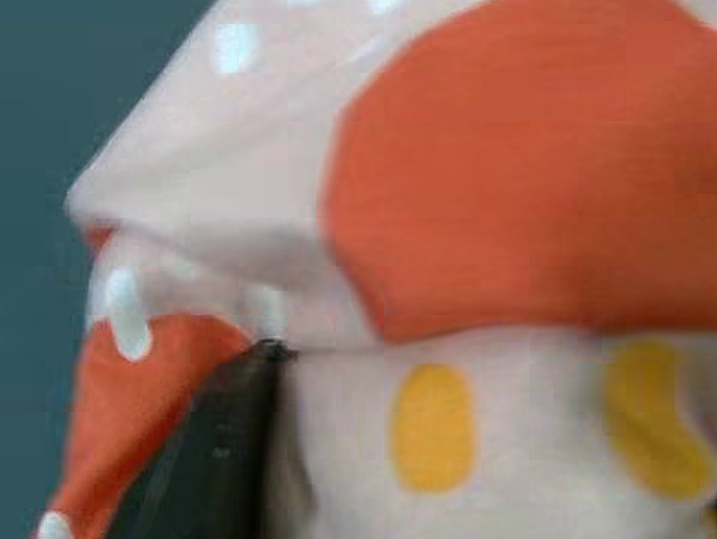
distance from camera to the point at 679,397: 6 centimetres.
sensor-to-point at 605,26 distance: 6 centimetres.
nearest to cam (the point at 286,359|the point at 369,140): The point at 369,140.
